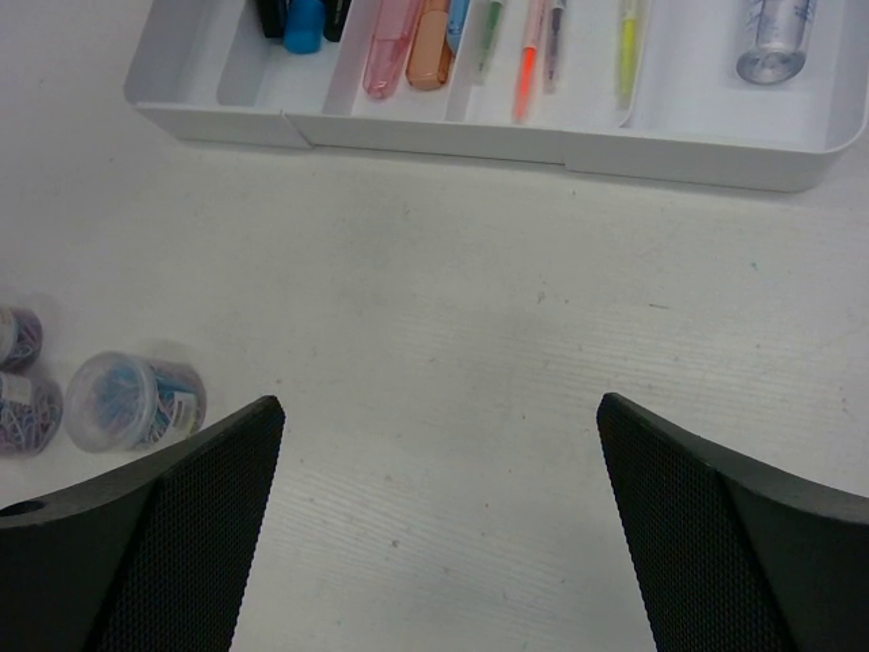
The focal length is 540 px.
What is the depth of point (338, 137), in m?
0.343
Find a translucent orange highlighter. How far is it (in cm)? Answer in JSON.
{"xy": [535, 44], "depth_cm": 32.5}
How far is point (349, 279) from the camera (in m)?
0.338
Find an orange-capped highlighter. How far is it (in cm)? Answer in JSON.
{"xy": [429, 61], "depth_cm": 33.4}
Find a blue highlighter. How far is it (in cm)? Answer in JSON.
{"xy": [456, 33], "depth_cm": 32.3}
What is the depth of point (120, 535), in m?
0.077
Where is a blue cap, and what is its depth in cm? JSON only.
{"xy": [308, 21], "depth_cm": 36.6}
